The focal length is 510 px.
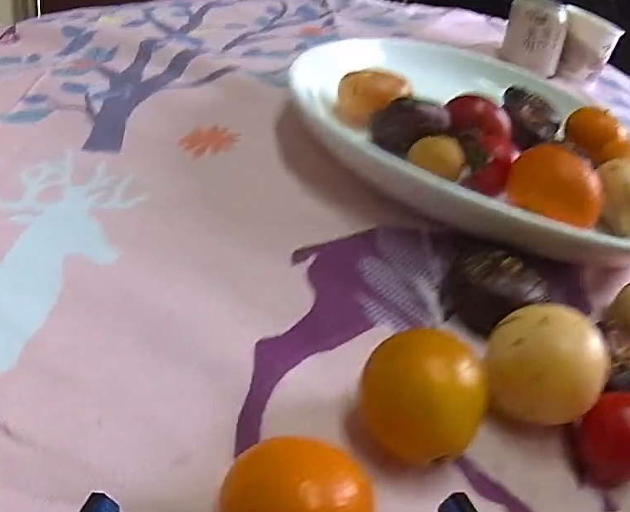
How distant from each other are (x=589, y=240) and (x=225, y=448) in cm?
16.0

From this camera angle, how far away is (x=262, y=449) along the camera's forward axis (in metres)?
0.11

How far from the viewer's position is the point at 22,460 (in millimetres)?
124

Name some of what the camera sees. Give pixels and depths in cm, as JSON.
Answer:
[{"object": "orange", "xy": [294, 509], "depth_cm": 10.0}]

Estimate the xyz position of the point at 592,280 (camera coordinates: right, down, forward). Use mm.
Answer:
(137, 5, 227)

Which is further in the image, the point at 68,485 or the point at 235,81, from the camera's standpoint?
the point at 235,81

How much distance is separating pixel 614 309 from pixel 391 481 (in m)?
0.13

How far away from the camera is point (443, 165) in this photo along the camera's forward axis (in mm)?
239

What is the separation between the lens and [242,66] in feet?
1.27

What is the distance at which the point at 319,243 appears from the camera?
0.720 feet

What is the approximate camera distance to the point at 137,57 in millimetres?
398

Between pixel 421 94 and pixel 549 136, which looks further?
pixel 421 94

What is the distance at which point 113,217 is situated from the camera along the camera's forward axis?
0.22 meters

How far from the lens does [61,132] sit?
0.943 feet

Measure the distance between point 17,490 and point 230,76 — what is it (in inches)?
12.46

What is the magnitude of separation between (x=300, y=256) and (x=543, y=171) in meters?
0.11

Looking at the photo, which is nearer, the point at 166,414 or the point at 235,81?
the point at 166,414

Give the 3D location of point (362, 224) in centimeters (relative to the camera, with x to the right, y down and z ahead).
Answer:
(2.1, -1.5, 23.1)
